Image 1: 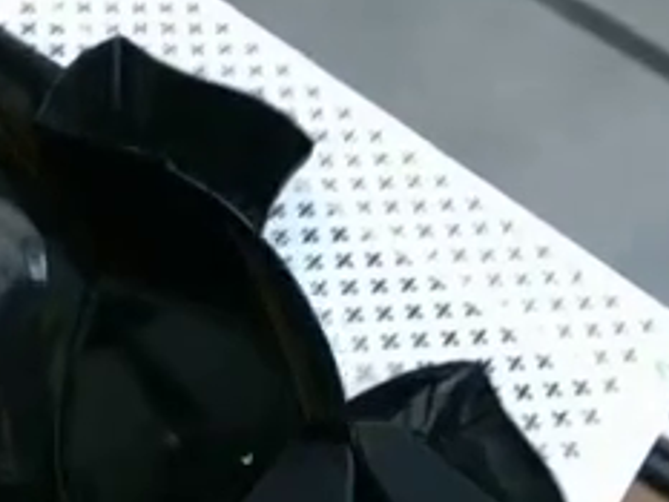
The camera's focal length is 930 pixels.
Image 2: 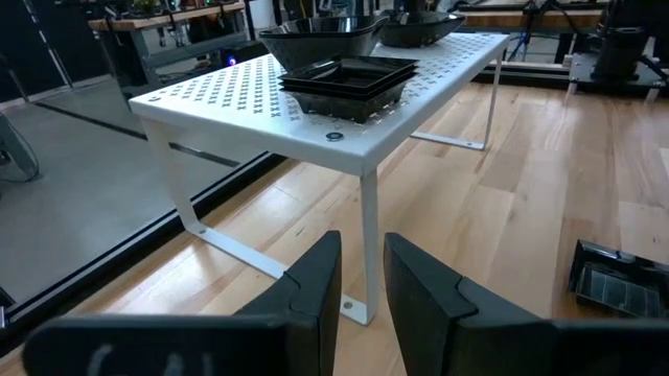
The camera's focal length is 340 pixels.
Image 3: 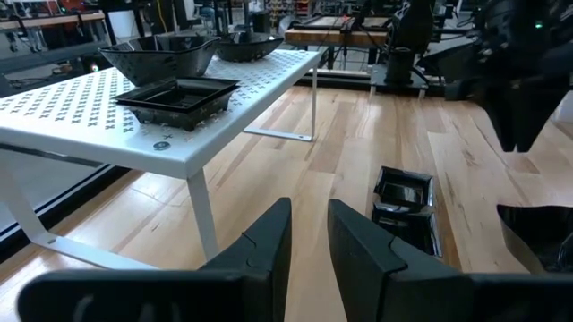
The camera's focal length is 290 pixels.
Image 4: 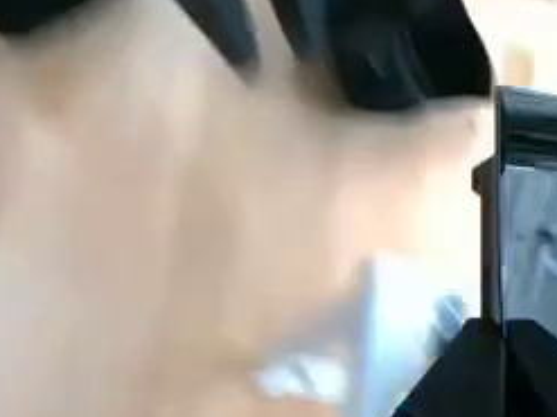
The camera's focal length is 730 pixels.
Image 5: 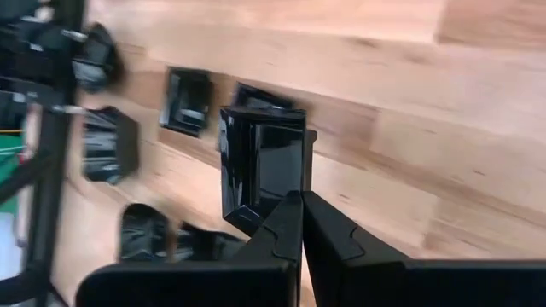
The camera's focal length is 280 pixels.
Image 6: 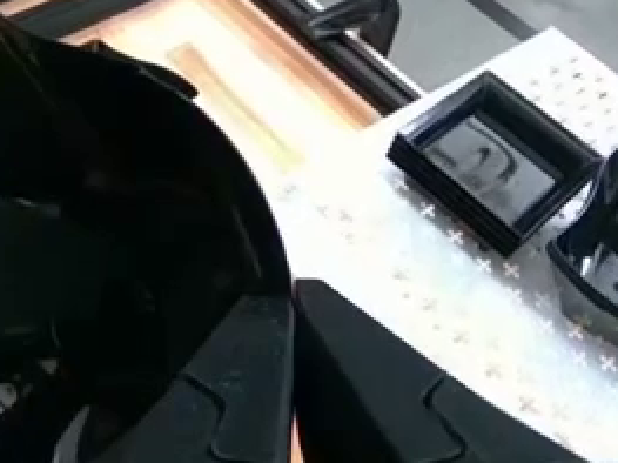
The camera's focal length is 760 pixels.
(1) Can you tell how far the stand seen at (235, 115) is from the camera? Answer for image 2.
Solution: About 0.234m.
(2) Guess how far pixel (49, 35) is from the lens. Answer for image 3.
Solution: About 3.049m.
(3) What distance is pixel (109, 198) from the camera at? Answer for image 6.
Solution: About 0.131m.
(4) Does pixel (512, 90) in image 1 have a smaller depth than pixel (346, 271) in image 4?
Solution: No.
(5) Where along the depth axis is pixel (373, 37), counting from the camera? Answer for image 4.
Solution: About 0.368m.
